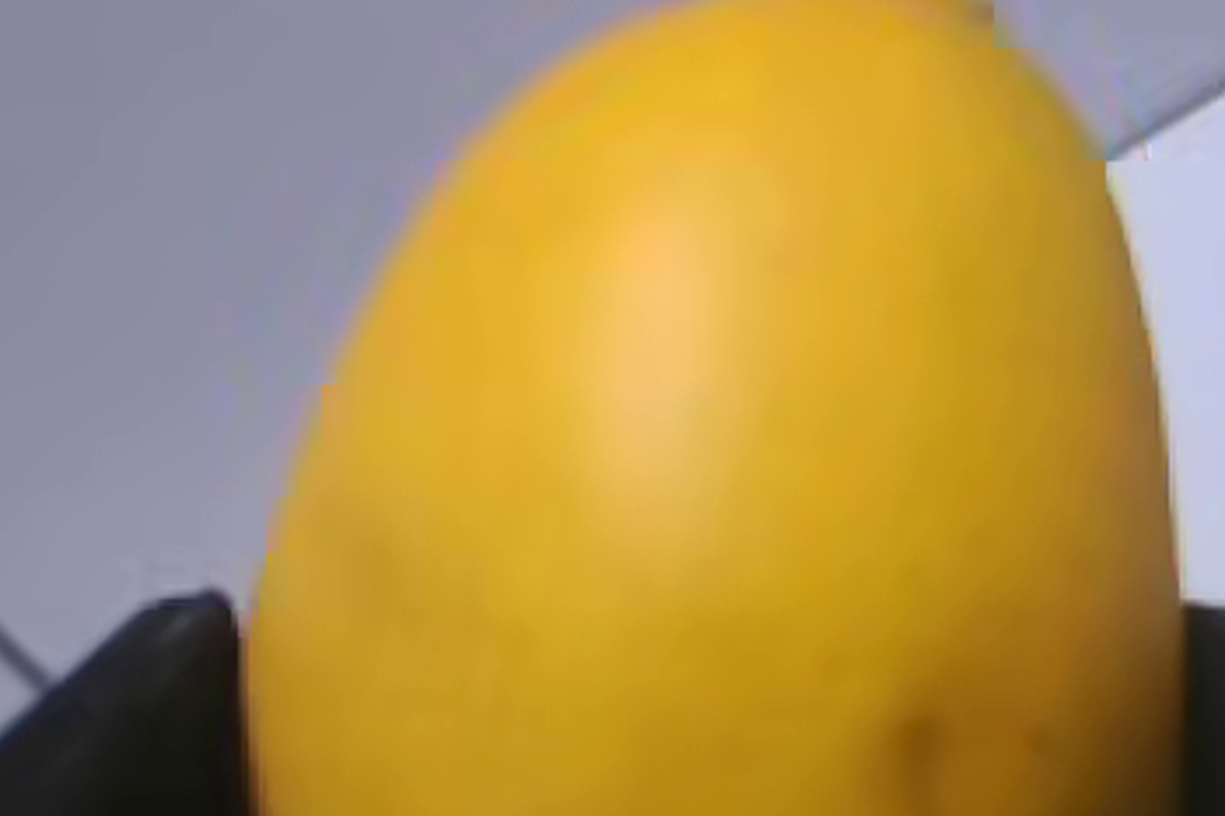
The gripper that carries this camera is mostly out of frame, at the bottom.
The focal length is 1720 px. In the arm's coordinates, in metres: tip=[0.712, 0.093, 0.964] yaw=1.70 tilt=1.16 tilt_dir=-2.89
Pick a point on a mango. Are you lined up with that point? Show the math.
Mango: at (712, 611)
Going straight down, the gripper lands at: (696, 776)
Error right in the image ≈ 0.010 m
Error up in the image ≈ -0.012 m, ignoring height (the point only appears above the landing spot because of the viewpoint)
Image right, in the arm's axes = (cos(yaw), sin(yaw)) = (cos(1.70), sin(1.70)) = (-0.129, 0.992)
Image up, in the arm's axes = (-sin(yaw), cos(yaw)) = (-0.992, -0.129)
Move = error right · image right + error up · image up = 0.010 · (-0.129, 0.992) + (-0.012) · (-0.992, -0.129) = (0.011, 0.011) m
Goal = tip + move = (0.712, 0.093) + (0.011, 0.011) = (0.723, 0.104) m
Distance to move = √(0.011² + 0.011²) = 0.016 m
Lined up (within 0.02 m)? 0.016 < 0.02, so yes
